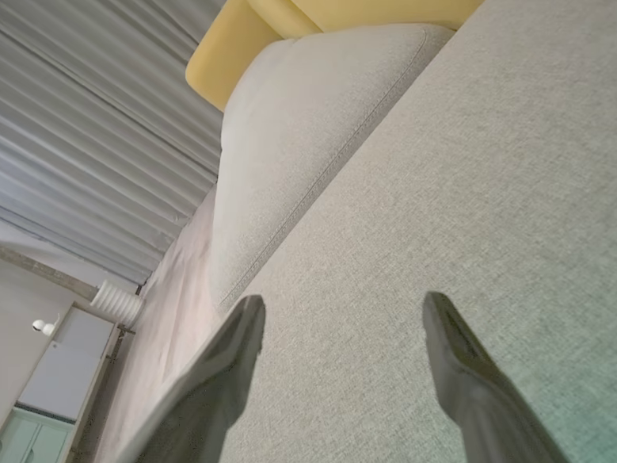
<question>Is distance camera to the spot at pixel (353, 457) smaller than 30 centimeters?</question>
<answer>Yes.</answer>
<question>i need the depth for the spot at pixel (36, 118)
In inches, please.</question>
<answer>Approx. 132.4 inches.</answer>
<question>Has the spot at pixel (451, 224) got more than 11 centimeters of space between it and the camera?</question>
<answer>Yes.</answer>
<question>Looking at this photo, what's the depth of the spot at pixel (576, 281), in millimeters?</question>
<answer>Approx. 133 millimeters.</answer>
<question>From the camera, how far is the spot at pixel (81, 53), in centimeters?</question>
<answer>Approx. 325.5 centimeters.</answer>
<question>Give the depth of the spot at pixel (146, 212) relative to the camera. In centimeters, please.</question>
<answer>Approx. 377.5 centimeters.</answer>
